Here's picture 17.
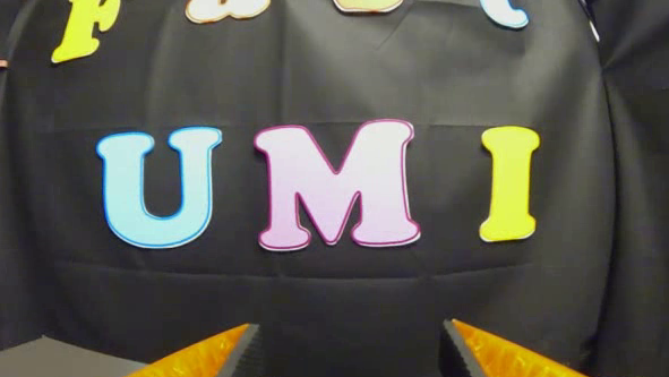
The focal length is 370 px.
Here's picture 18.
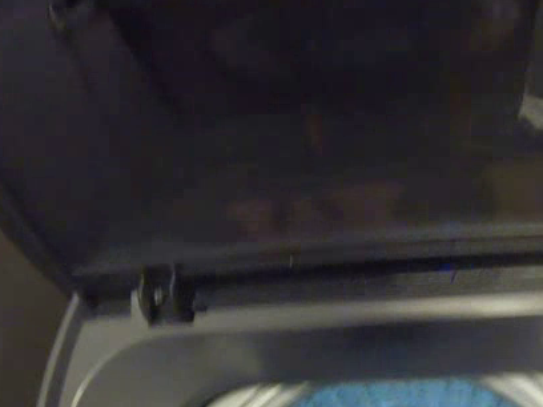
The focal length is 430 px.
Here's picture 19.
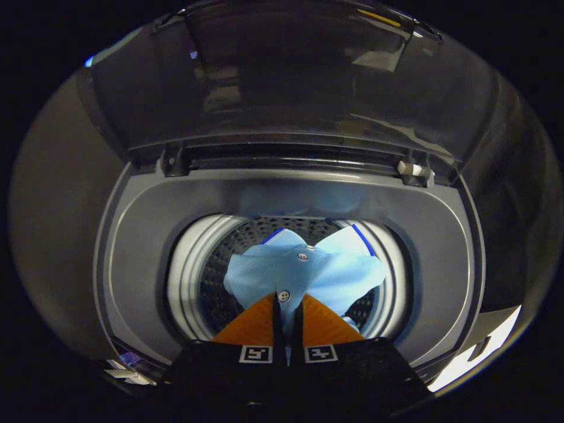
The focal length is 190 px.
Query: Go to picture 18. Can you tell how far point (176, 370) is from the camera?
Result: ~23.1 centimeters
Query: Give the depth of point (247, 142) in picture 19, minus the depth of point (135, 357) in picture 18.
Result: -5.4 centimeters
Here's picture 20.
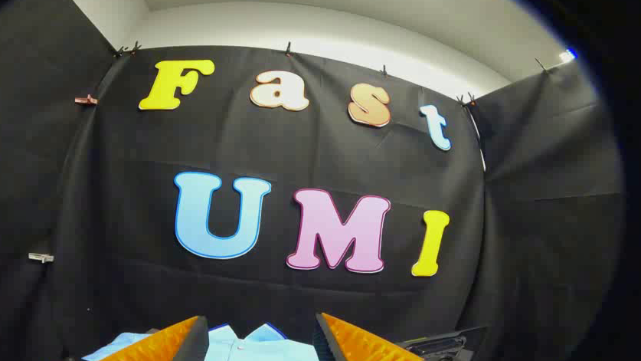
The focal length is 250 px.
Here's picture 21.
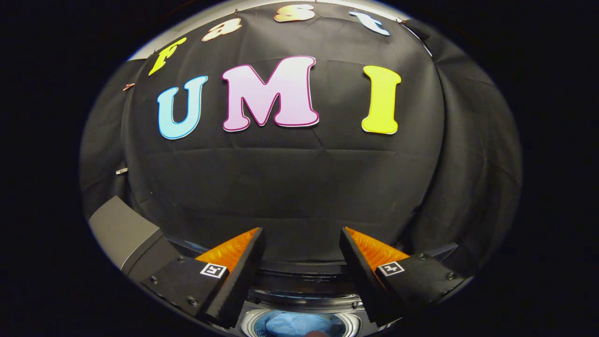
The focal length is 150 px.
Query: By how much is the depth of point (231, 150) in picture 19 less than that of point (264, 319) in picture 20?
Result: 48.7 centimeters
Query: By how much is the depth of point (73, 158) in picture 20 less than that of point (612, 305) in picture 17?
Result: 19.4 centimeters
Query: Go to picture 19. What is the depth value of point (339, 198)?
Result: ~18.0 centimeters
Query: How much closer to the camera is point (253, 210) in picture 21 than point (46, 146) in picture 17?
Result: 16.5 centimeters
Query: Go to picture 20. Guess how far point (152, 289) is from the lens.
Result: ~59.1 centimeters
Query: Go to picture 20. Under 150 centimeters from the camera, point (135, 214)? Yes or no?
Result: Yes
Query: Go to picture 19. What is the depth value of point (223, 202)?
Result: ~19.8 centimeters
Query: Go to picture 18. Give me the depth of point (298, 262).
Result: ~22.4 centimeters
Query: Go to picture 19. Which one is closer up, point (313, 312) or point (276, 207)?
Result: Point (313, 312)
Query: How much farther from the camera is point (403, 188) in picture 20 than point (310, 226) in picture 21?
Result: 34.0 centimeters
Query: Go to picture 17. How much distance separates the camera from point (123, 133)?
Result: ~76.4 centimeters
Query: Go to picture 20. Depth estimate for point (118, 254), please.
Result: ~58.0 centimeters
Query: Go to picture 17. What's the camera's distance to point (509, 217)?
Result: ~77.8 centimeters
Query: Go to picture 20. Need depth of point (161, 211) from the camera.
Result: ~66.7 centimeters
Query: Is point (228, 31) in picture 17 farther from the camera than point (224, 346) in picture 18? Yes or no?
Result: Yes
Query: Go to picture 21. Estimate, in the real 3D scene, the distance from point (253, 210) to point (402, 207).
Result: ~65.3 centimeters
